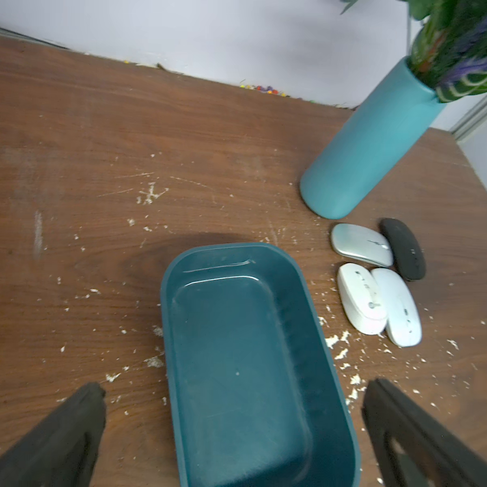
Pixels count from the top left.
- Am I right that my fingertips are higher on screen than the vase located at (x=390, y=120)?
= no
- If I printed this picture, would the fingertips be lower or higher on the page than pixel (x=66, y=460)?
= higher
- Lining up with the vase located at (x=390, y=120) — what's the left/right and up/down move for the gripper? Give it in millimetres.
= right: 186 and up: 61
